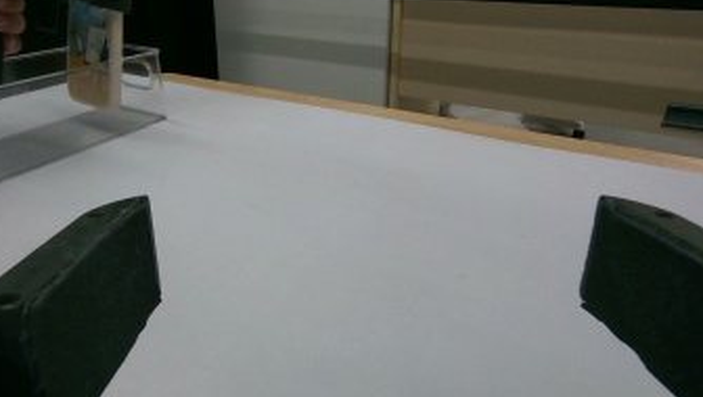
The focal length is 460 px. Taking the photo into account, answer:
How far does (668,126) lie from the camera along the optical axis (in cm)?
128.8

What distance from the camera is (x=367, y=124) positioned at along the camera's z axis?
18.74 inches

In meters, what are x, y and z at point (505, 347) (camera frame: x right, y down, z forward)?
(0.070, 0.068, 0.213)

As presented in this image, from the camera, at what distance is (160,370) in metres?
0.20

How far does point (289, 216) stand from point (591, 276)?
0.24 meters

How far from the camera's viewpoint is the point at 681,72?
1214 millimetres

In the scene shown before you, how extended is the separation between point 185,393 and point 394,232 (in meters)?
0.16

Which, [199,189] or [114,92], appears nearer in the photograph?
[199,189]

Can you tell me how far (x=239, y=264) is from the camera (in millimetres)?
264

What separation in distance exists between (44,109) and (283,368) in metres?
0.33

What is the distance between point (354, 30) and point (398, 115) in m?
1.09

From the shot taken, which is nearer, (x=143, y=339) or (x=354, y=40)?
(x=143, y=339)

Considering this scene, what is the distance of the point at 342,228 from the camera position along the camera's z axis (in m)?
0.30

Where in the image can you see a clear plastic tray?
(11,157)

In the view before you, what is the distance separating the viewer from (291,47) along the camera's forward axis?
1.67 metres

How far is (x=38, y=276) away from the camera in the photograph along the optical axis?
62 mm

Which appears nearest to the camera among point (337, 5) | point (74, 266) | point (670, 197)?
point (74, 266)

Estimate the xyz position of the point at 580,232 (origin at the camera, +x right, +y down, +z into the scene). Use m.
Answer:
(0.146, 0.022, 0.300)
